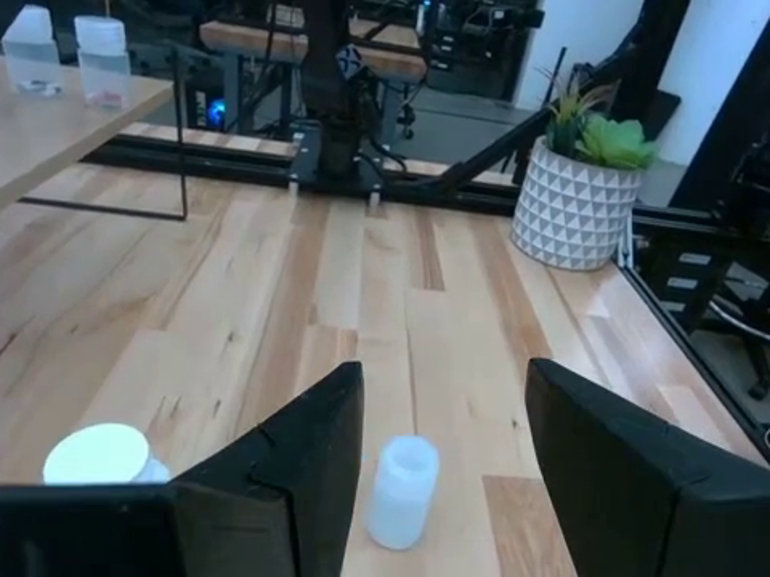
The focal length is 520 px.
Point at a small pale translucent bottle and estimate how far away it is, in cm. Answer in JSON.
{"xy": [105, 61], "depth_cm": 38.4}
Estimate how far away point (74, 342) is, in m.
0.389
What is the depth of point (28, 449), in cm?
30.6
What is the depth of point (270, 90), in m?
2.641
